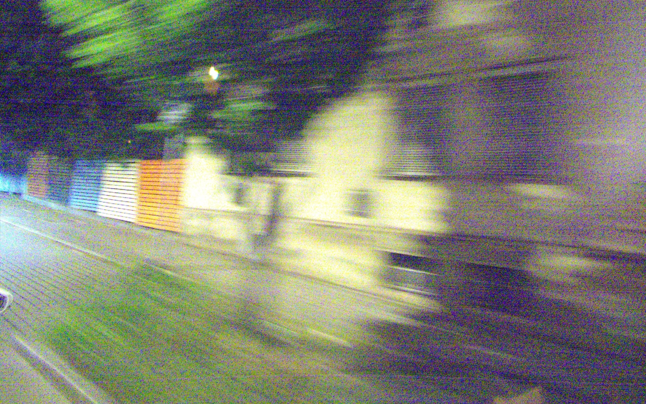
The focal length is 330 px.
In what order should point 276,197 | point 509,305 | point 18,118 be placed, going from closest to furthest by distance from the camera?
point 276,197 < point 509,305 < point 18,118

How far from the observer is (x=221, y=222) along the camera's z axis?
753 centimetres

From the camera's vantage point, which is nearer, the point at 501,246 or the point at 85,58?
the point at 85,58

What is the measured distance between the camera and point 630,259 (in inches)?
154

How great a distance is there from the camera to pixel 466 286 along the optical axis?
4.87 meters

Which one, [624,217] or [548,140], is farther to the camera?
[548,140]

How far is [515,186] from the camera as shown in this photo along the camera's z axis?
15.1 feet

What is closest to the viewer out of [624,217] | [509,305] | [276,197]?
[624,217]

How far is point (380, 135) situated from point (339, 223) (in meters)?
1.63

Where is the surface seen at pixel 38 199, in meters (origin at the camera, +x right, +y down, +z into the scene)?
(-11.47, -0.44, 13.31)

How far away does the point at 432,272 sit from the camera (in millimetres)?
5295

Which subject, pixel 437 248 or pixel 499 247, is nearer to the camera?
pixel 499 247

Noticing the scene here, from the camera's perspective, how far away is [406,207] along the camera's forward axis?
5.39 meters

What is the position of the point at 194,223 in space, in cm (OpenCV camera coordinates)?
(-315, 29, 802)

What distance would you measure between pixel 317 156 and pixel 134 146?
6331 millimetres

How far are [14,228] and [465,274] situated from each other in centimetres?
968

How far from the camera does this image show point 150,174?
1004 centimetres

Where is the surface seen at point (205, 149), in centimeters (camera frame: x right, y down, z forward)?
(-118, -59, 330)

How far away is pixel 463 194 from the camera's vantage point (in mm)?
4982

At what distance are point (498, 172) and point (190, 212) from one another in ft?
21.8

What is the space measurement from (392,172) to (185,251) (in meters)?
4.78

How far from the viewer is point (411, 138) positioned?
558 cm

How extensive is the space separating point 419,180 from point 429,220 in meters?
0.63
